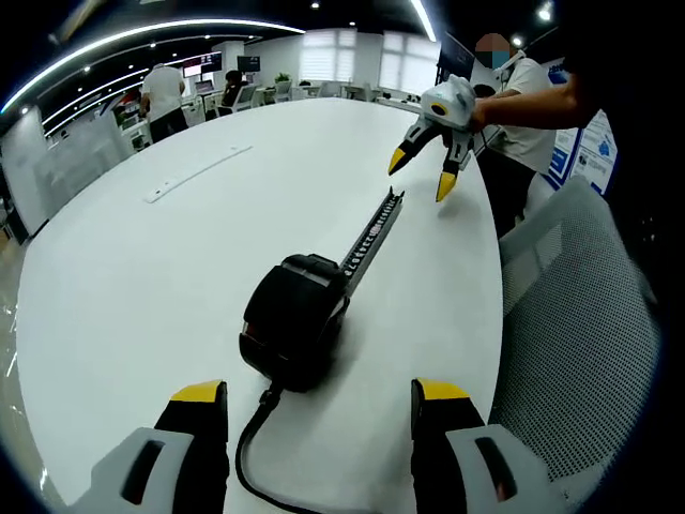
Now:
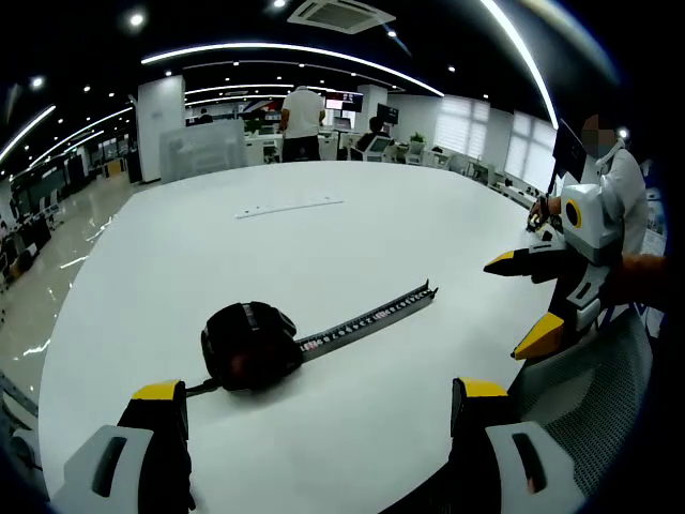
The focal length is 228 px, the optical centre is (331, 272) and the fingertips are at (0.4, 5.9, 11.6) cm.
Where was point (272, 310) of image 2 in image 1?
[312, 257]
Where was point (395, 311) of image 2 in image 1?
[383, 222]
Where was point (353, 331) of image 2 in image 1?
[365, 254]
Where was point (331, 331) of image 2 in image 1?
[344, 263]
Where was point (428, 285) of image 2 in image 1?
[393, 191]
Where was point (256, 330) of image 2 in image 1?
[328, 284]
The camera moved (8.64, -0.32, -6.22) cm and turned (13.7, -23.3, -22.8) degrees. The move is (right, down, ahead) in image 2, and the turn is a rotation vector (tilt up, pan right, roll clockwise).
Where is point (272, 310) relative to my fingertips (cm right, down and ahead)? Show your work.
In image 1: (312, 257)
Lens distortion: small
Without the rotation = (312, 257) rotated by (-13.7, 23.3, 22.8) degrees = (402, 325)
Parallax in x = 402 − 272 = 130 px
Pixels from centre = 402 − 331 = 71 px
Depth = (focal length × move right − pixels from centre × move ahead) ÷ parallax = (228 × 8.64 − 71 × (-6.22)) ÷ 130 = (1969.92 − (-441.62)) ÷ 130 = 2411.54 ÷ 130 = 18.6 cm
Right of the camera ≈ -5.0 cm
Down from the camera ≈ 3.1 cm
Offset = (right, down, depth) − fingertips = (-5.0, 3.1, 18.6) − (0.4, 5.9, 11.6) = (-5.4, -2.8, 7.0) cm
If I closed now, would that point be between the fingertips? no
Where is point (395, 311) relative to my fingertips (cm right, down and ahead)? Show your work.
In image 1: (383, 222)
Lens distortion: small
Without the rotation = (383, 222) rotated by (-13.7, 23.3, 22.8) degrees = (502, 322)
Parallax in x = 502 − 395 = 107 px
Pixels from centre = 502 − 331 = 171 px
Depth = (focal length × move right − pixels from centre × move ahead) ÷ parallax = (228 × 8.64 − 171 × (-6.22)) ÷ 107 = (1969.92 − (-1063.62)) ÷ 107 = 3033.54 ÷ 107 = 28.4 cm
Right of the camera ≈ 8.2 cm
Down from the camera ≈ 4.9 cm
Offset = (right, down, depth) − fingertips = (8.2, 4.9, 28.4) − (0.4, 5.9, 11.6) = (7.8, -1.0, 16.8) cm
If I closed now, would that point be between the fingertips? no
